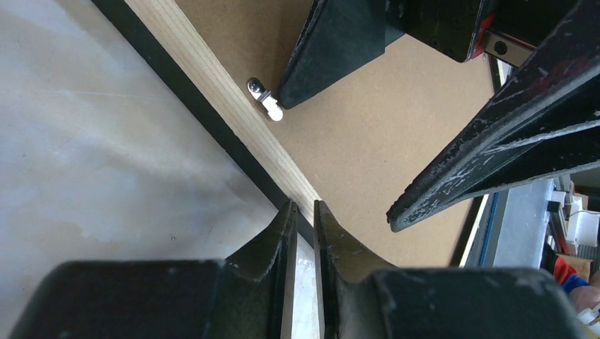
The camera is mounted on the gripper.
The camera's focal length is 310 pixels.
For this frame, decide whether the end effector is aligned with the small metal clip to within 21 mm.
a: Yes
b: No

b

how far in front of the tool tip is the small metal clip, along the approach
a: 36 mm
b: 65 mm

a

